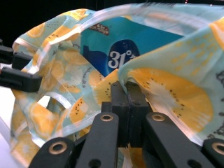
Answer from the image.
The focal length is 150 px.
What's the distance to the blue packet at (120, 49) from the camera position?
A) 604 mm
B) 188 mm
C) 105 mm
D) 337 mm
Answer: B
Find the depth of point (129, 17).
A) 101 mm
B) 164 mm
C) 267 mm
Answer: B
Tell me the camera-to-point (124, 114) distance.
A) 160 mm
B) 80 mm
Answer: B
